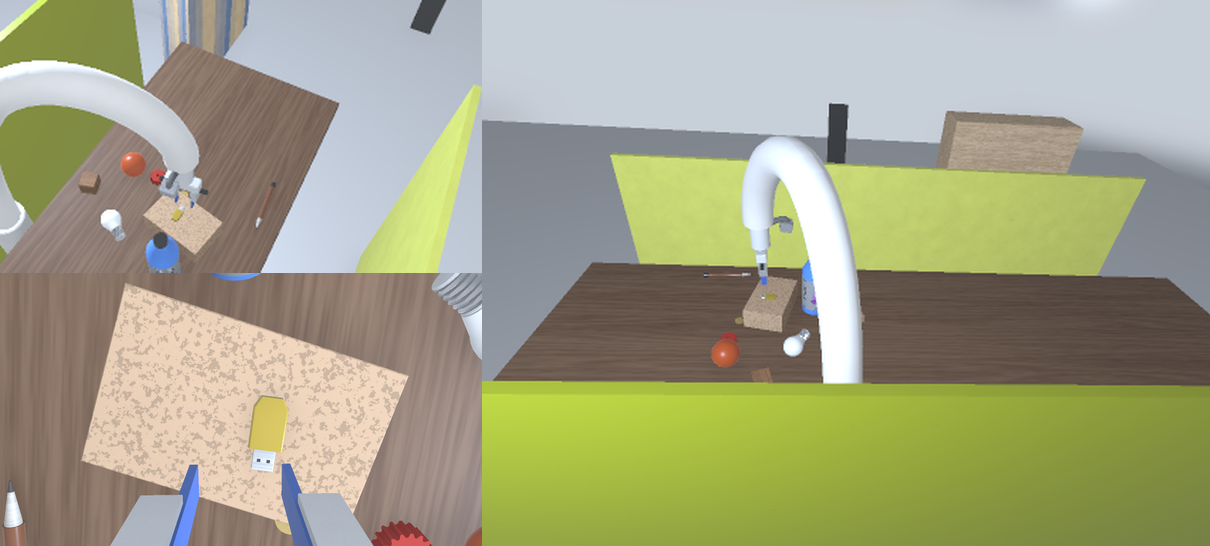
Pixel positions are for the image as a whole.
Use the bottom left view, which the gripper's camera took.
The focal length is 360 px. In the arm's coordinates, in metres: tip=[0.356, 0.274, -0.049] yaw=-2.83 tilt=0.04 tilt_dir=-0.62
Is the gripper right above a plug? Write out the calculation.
Plug: at (267, 431)
Where the gripper would land: (241, 447)
Error right in the picture ≈ 0.014 m
Error up in the picture ≈ 0.011 m
Picture right, in the arm's axes = (cos(yaw), sin(yaw)) = (cos(-2.83), sin(-2.83)) = (-0.952, -0.307)
Picture up, in the arm's axes = (-sin(yaw), cos(yaw)) = (0.307, -0.952)
Move = error right · picture right + error up · picture up = 0.014 · (-0.952, -0.307) + 0.011 · (0.307, -0.952) = (-0.010, -0.015) m
Target = tip + move = (0.356, 0.274) + (-0.010, -0.015) = (0.346, 0.259) m
Length of the move = √((-0.010)² + (-0.015)²) = 0.018 m
Lined up (within 0.02 m)? 0.018 < 0.02, so yes
